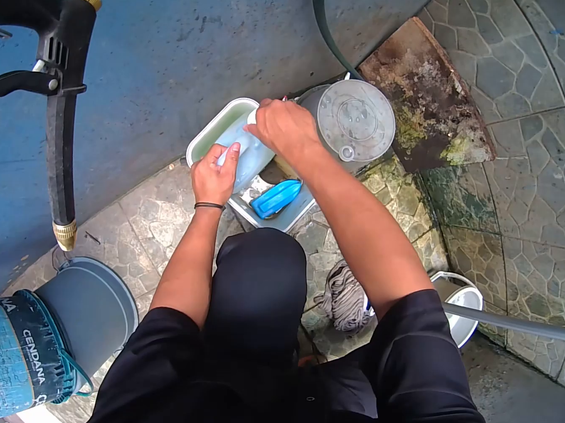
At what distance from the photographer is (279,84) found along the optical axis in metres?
0.551

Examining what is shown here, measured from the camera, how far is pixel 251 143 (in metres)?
0.450

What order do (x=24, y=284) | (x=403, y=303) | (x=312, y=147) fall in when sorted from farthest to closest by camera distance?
(x=24, y=284)
(x=312, y=147)
(x=403, y=303)

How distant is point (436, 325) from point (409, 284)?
5.5cm

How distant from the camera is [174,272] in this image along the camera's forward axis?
1.143 ft

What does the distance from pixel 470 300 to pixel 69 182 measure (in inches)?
42.23

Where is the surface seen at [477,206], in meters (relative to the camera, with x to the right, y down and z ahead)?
(0.565, -0.016, 0.594)

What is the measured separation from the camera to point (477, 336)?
2.488ft

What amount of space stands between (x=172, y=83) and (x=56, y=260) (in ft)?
2.661

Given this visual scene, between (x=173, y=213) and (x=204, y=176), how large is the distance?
1.210ft

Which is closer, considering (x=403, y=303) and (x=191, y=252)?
(x=403, y=303)

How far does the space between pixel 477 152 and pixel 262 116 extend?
1.673 ft

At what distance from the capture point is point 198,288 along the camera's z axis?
34.9 cm

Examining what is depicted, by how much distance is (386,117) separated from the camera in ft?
1.828

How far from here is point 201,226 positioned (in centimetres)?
39.8

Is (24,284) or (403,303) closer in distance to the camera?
(403,303)

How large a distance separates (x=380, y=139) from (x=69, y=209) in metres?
0.592

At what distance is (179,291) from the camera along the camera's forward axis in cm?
33.2

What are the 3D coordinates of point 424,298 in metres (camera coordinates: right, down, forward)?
(0.151, 0.089, 0.233)

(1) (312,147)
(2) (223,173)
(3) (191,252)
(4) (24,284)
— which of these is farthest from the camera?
(4) (24,284)

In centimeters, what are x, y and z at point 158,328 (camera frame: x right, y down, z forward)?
(-15.2, 14.7, 27.5)

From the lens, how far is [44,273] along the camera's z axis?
2.109 feet

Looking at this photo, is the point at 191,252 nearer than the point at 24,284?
Yes
